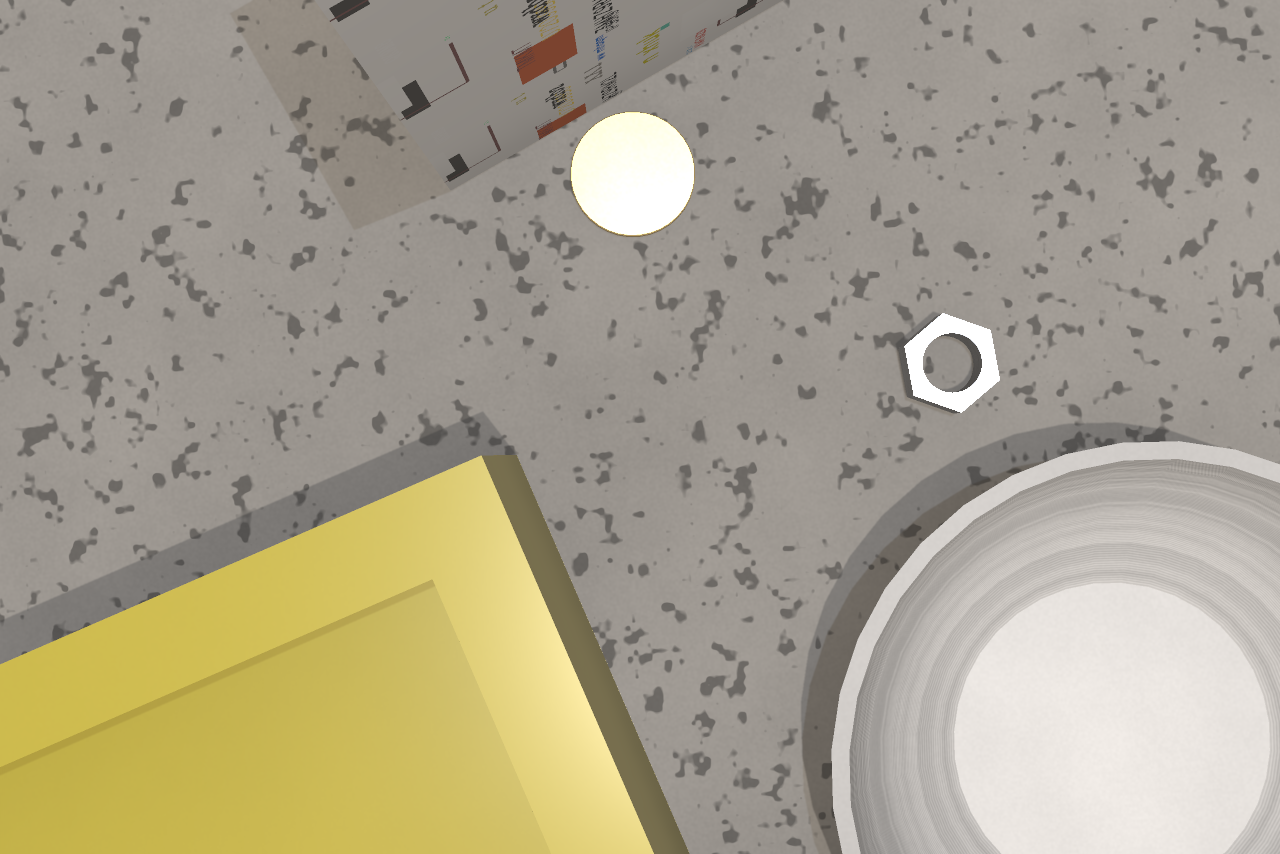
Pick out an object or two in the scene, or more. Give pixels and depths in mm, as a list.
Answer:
- coin (632,174): 333 mm

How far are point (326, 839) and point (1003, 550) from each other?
135mm

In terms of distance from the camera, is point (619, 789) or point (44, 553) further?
point (44, 553)

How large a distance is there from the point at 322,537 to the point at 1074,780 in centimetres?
15.3

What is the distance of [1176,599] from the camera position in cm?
33.0

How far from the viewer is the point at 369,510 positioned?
0.259m

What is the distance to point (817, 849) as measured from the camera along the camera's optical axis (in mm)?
333

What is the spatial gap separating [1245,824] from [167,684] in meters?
0.197

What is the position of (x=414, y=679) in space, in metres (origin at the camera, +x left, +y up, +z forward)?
(0.042, -0.047, 0.331)

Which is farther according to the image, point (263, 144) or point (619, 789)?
point (263, 144)

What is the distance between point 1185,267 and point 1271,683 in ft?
0.258

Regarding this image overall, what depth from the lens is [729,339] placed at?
13.18 inches

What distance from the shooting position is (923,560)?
11.79 inches

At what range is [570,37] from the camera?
27.3 cm

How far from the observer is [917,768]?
1.064ft

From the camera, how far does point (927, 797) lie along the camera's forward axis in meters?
0.325

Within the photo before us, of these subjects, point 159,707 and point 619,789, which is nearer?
point 619,789

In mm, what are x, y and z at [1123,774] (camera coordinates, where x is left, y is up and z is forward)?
(-89, -64, 330)
